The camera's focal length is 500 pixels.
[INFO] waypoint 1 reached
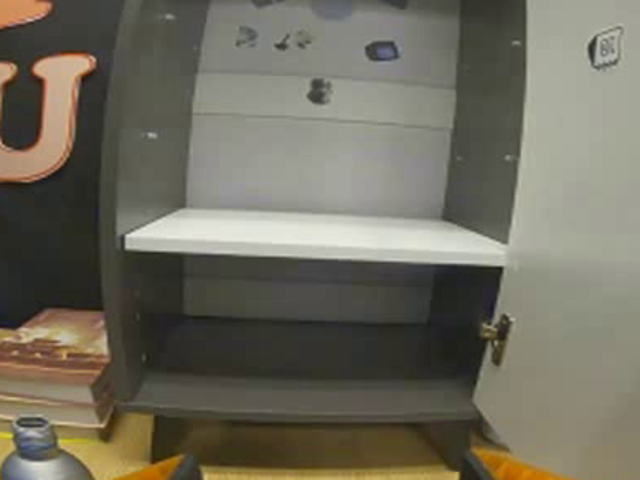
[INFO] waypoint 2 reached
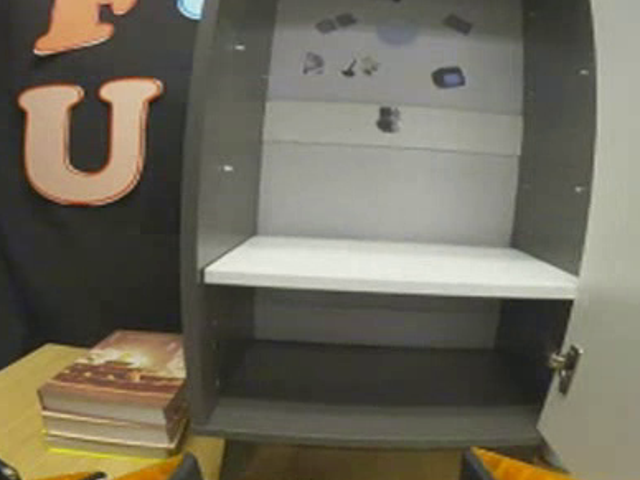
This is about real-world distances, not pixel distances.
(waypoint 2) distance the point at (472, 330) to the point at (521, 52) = 553 millimetres
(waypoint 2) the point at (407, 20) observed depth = 732 millimetres
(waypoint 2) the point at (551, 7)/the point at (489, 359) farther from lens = The point at (489, 359)
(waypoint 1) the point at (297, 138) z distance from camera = 765 millimetres
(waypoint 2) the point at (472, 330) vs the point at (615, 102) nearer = The point at (615, 102)
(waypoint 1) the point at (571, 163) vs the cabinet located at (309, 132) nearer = The point at (571, 163)
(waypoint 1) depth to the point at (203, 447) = 563 millimetres
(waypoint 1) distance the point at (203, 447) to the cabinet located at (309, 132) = 538 millimetres
